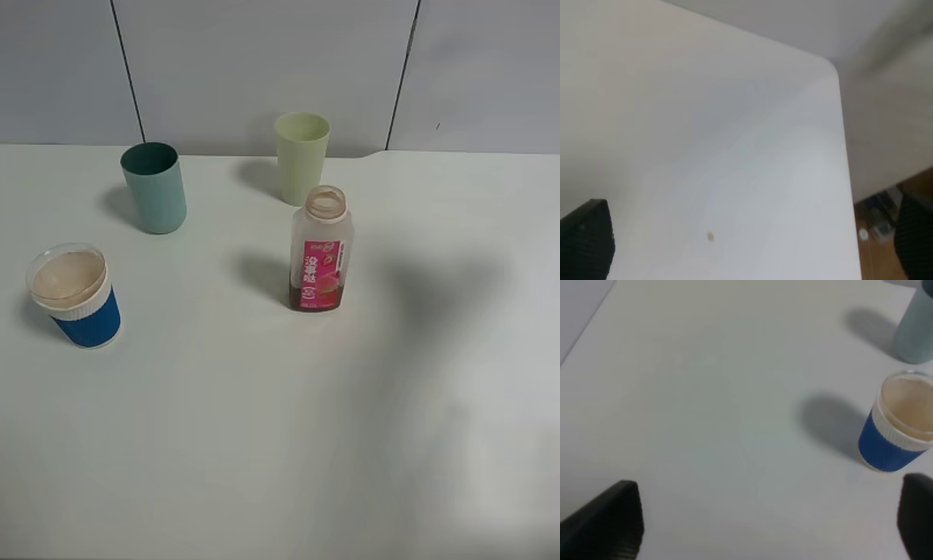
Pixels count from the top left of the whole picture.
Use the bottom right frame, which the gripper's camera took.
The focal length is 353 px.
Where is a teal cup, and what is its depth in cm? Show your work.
Location: (915, 327)
Endpoints: (912, 297), (912, 363)
Apparent size = 363 - 297 = 66 px
Actual size: about 9.8 cm
Depth = focal length * actual size / apparent size = 353 * 9.8 / 66 = 52.4 cm
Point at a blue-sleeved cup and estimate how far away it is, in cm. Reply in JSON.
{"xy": [896, 433], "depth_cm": 36.0}
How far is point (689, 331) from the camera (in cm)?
57.7
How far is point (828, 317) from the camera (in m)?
0.599
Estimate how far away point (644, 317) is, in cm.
59.7
